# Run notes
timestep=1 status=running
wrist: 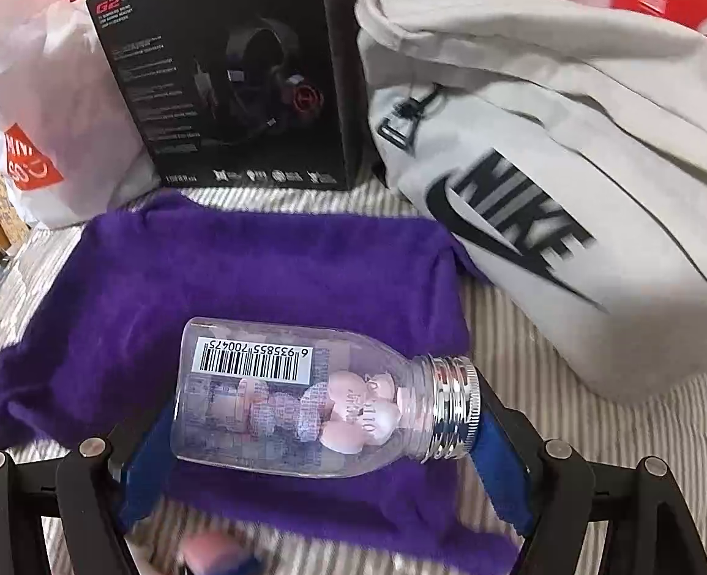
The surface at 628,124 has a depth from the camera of 14.3 centimetres.
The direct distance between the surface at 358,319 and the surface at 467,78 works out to 17.8 centimetres.
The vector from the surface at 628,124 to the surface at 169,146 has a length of 37.5 centimetres.
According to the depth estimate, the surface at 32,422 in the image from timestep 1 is 18.2 centimetres from the camera.
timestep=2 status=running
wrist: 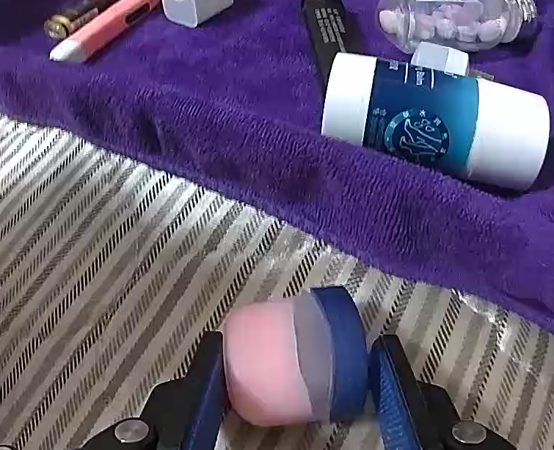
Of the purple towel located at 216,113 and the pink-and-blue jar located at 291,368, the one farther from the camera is the purple towel.
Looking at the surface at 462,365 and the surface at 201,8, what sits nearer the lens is the surface at 462,365.
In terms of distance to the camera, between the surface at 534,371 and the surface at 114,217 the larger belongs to the surface at 114,217.
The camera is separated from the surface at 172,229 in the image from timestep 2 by 15.1 centimetres.
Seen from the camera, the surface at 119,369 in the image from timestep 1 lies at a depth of 24.2 centimetres.
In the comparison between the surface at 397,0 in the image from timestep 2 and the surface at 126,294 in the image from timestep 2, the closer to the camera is the surface at 126,294 in the image from timestep 2.
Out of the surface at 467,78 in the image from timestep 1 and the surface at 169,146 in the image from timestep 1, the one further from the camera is the surface at 169,146 in the image from timestep 1.
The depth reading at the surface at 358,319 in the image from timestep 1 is 25.4 centimetres.
